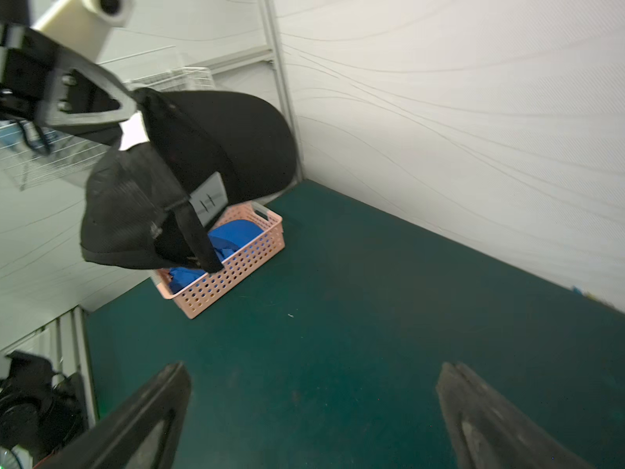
<question>Are my fingertips within 0.3 m of the white label at [211, 196]? Answer yes or no.</question>
<answer>Yes</answer>
